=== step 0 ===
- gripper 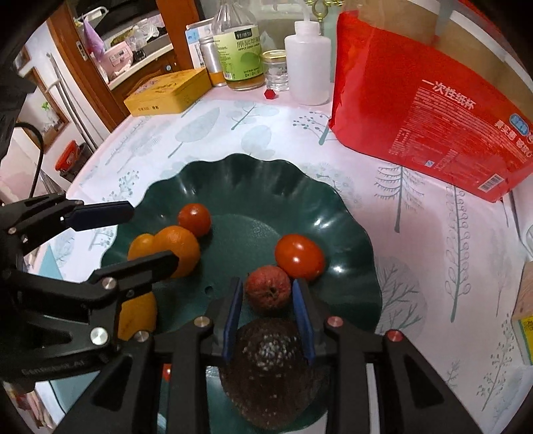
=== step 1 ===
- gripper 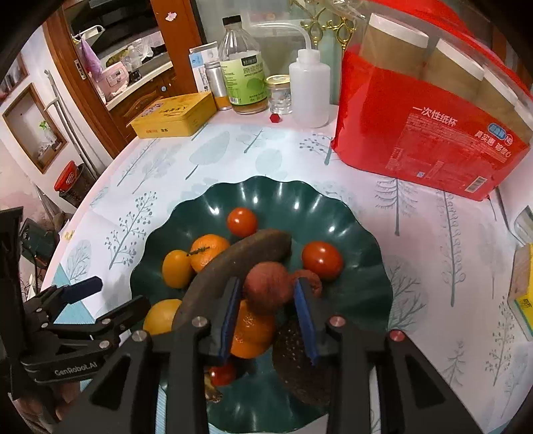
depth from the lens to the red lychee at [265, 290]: The camera is separated from the red lychee at [265, 290] by 113 mm.
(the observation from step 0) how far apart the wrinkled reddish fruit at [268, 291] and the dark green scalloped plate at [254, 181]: A straight line from the wrinkled reddish fruit at [268, 291] to the dark green scalloped plate at [254, 181] would be 98 mm long.
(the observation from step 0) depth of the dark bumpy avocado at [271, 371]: The dark bumpy avocado at [271, 371] has a depth from the camera of 77 mm.
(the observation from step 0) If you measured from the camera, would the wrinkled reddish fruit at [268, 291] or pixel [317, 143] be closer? Out of the wrinkled reddish fruit at [268, 291] and pixel [317, 143], closest to the camera is the wrinkled reddish fruit at [268, 291].
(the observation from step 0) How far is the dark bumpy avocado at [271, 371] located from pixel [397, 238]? distance from the dark bumpy avocado at [271, 371] to pixel [397, 238] is roughly 149 mm
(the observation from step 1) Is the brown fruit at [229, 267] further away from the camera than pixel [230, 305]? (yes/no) Yes
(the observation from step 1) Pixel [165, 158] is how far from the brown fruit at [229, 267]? The distance of the brown fruit at [229, 267] from pixel [165, 158] is about 269 mm.
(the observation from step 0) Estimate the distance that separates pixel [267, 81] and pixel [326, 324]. Pixel [326, 324] lies at a distance from pixel [267, 81] of about 346 mm.
